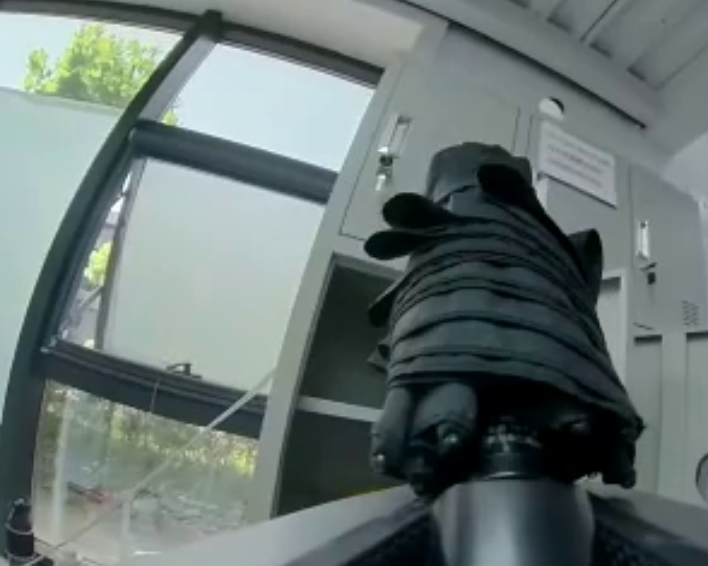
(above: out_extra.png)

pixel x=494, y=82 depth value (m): 1.319
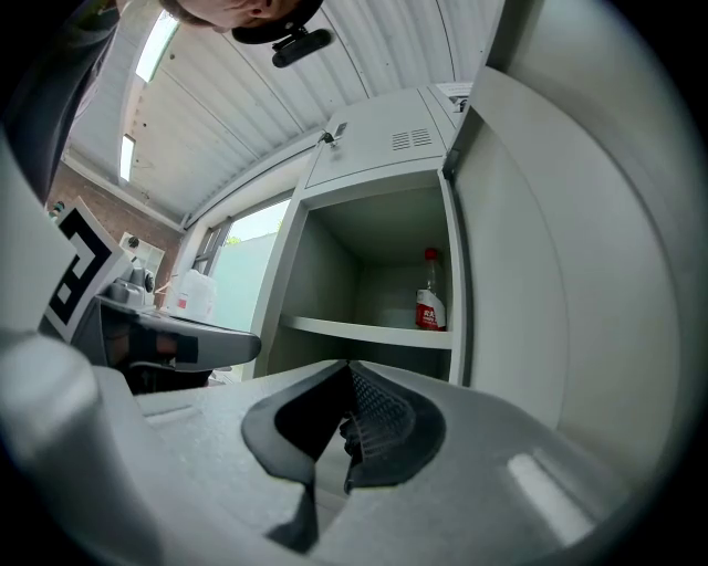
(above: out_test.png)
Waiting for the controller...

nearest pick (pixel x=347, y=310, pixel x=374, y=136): pixel x=374, y=136
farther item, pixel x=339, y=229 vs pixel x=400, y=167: pixel x=339, y=229
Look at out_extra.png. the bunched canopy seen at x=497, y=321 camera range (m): 0.091
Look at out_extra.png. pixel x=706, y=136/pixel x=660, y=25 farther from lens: pixel x=706, y=136
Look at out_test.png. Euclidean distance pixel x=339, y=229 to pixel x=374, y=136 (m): 0.222
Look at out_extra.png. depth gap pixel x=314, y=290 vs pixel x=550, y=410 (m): 0.462
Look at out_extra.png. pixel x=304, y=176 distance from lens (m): 1.386
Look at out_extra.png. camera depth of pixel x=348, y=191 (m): 0.592
